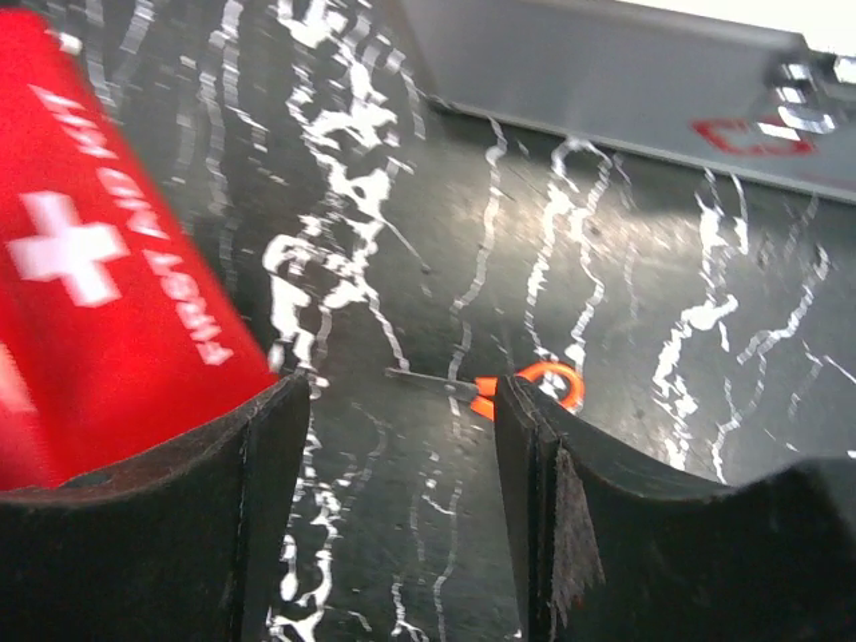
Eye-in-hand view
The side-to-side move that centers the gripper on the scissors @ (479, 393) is 3 cm to the right.
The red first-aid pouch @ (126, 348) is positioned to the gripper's left.
